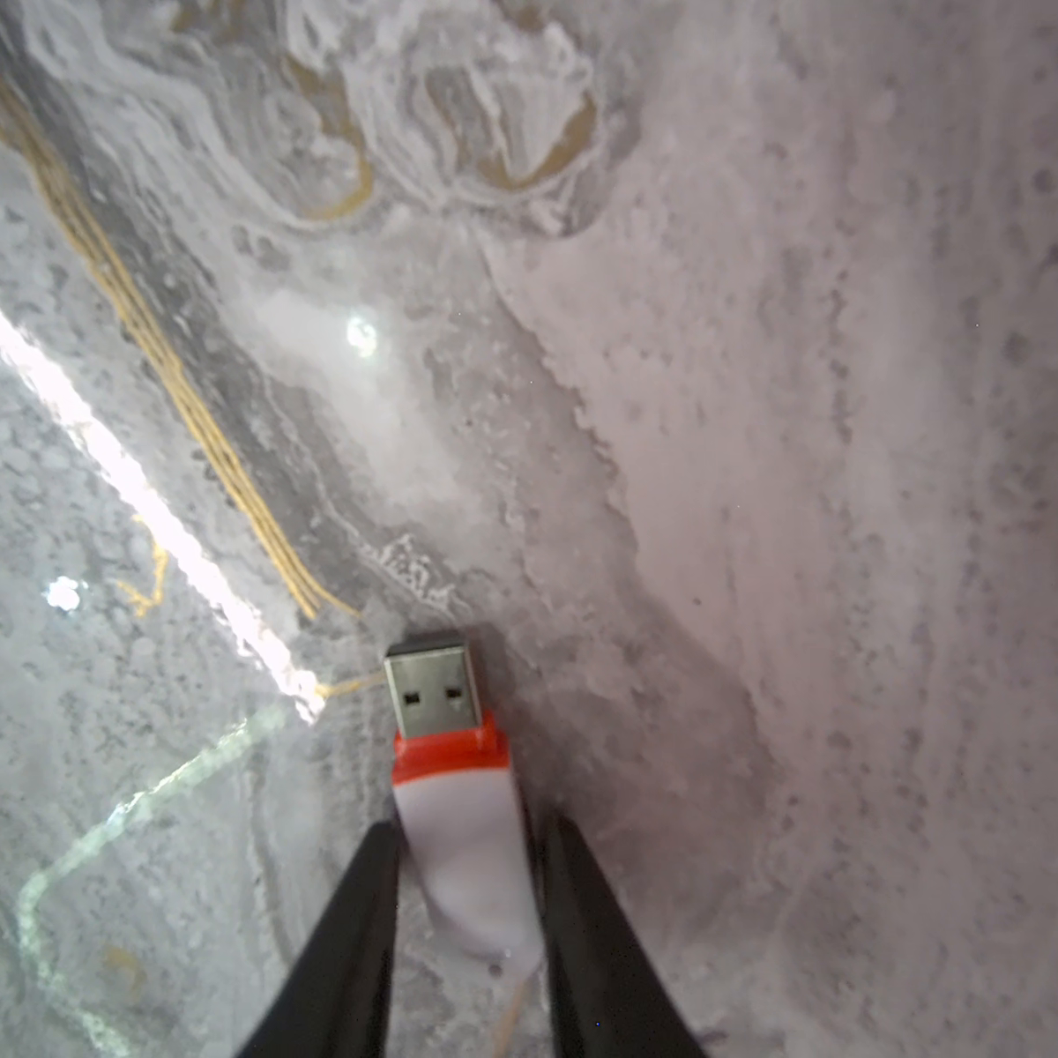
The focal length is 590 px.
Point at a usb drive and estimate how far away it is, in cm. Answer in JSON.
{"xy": [455, 784], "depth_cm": 8.4}
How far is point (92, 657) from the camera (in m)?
0.092
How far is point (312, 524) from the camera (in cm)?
8.5
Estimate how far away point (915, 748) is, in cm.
8.9
